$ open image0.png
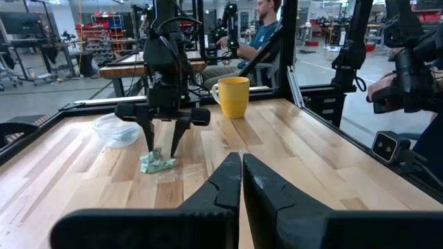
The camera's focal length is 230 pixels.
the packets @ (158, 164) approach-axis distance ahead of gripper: 278 mm
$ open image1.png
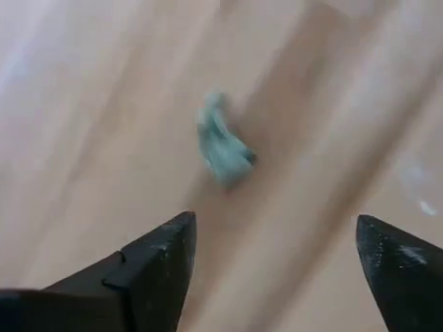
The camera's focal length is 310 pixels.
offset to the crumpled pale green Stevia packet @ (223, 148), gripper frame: Left 28 mm; up 9 mm; forward 79 mm
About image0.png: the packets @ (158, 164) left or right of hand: Left
